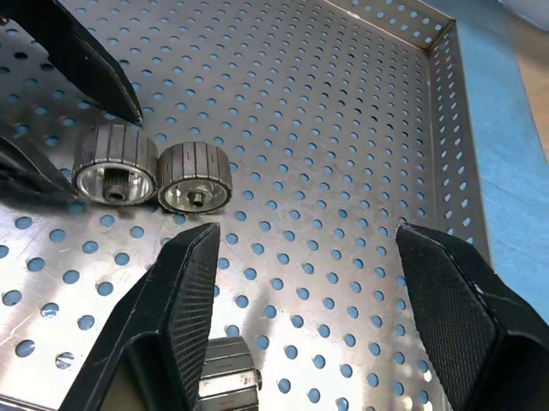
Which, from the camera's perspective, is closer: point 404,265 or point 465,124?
point 404,265

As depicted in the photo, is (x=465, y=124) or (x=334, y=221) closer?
(x=334, y=221)

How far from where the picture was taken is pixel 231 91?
0.236 metres

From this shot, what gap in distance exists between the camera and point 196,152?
0.508 feet

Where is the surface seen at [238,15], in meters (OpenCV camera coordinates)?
(-0.030, -0.162, 0.286)

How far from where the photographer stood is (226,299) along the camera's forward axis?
0.529 ft

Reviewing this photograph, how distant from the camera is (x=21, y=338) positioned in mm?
125

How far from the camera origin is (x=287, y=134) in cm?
23.3

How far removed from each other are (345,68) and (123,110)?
202mm

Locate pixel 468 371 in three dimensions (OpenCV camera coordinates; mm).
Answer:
(38, 33, 65)

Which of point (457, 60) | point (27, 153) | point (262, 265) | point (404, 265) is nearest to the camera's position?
point (404, 265)

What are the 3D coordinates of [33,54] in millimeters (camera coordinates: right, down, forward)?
(-138, -87, 191)

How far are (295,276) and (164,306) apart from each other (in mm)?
124

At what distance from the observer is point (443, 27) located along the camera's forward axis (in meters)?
0.356

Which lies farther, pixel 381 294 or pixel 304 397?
pixel 381 294

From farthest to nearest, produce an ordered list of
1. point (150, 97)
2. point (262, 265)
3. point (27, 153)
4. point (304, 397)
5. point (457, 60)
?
point (457, 60)
point (150, 97)
point (262, 265)
point (304, 397)
point (27, 153)

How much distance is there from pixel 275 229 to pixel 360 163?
0.094 meters

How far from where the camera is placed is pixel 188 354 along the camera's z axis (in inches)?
2.75

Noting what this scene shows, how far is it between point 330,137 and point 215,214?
11.3 centimetres

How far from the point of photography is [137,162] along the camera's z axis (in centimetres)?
14.3

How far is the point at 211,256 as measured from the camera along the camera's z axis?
0.096m

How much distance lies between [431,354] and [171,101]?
19.4 cm

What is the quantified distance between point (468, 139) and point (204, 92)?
20.0 cm
